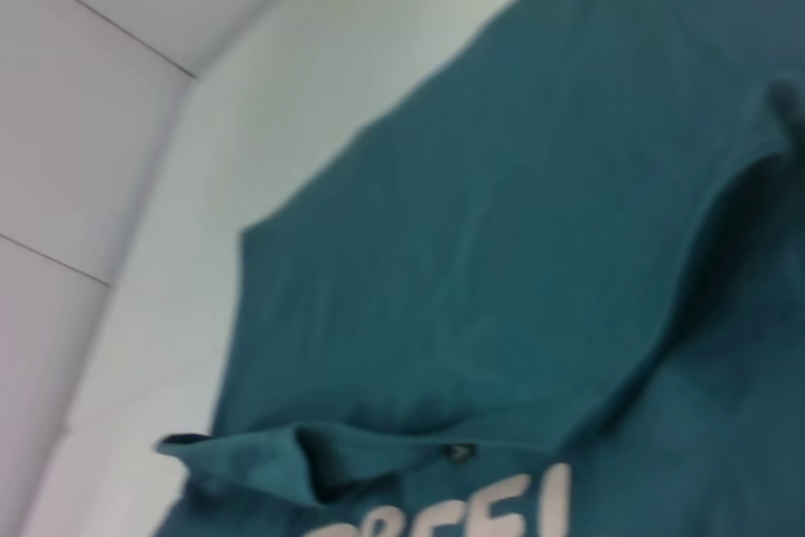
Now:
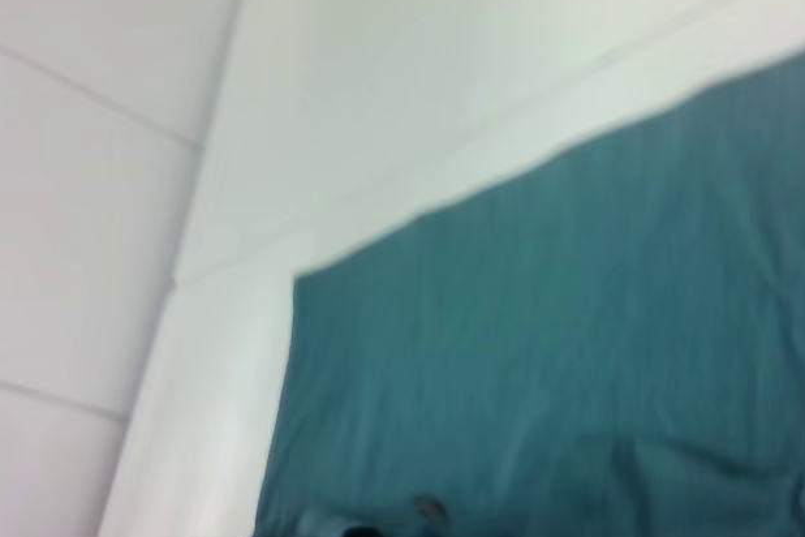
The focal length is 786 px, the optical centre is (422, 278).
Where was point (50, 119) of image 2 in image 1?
out of view
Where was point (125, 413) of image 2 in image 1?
out of view
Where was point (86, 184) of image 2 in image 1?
out of view
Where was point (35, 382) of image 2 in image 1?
out of view
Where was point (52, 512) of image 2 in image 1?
out of view
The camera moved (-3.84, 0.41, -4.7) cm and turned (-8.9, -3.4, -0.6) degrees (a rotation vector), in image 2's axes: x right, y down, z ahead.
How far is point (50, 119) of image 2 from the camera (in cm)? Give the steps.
Match in image 1: out of view, so can't triangulate
Depth ~ 100.3 cm
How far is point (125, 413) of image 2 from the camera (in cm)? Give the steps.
Match in image 1: out of view, so can't triangulate
Depth ~ 101.3 cm
